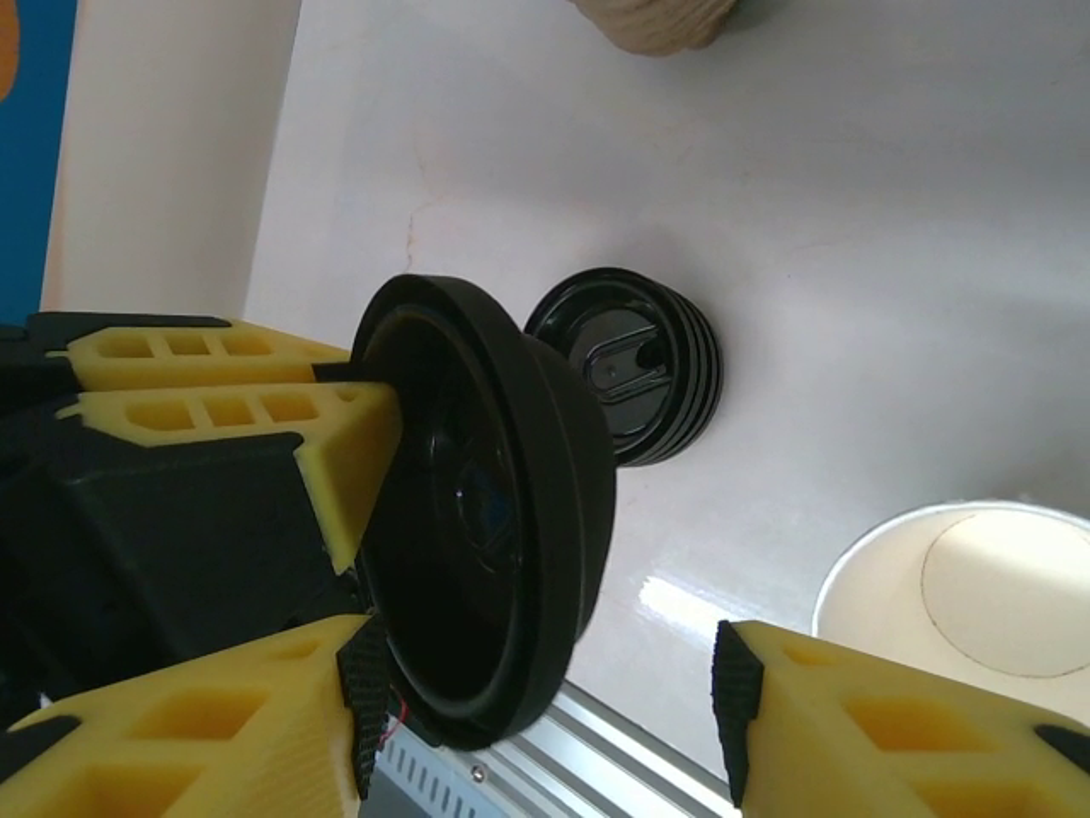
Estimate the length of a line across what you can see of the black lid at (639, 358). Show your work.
Actual span ~ 9.1 cm
Edge pixels: (580, 273), (695, 438)
Apparent span = sqrt((695 - 580)**2 + (438 - 273)**2) = 201 px
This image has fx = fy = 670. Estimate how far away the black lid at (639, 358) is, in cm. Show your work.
Depth = focal length * actual span / apparent span = 670 * 9.1 / 201 = 30.3 cm
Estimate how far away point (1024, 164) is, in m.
0.253
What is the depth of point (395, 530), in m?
0.170
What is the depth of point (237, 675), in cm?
7.2
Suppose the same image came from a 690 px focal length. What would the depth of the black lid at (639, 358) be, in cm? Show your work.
Depth = focal length * actual span / apparent span = 690 * 9.1 / 201 = 31.2 cm
